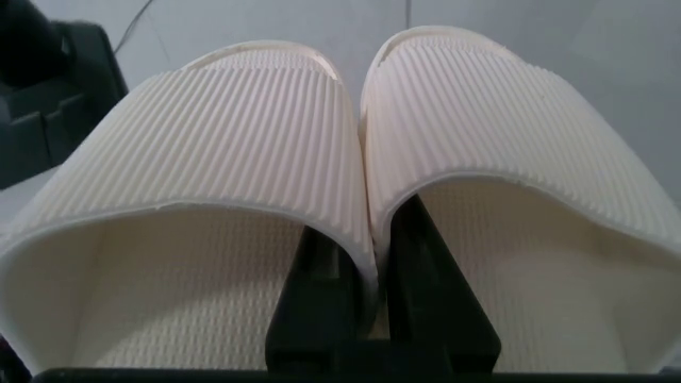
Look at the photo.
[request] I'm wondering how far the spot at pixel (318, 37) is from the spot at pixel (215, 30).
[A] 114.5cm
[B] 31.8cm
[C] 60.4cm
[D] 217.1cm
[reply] B
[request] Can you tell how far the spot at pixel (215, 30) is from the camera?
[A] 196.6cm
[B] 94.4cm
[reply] B
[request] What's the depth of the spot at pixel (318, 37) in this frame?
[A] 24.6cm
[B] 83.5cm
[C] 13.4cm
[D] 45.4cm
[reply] B
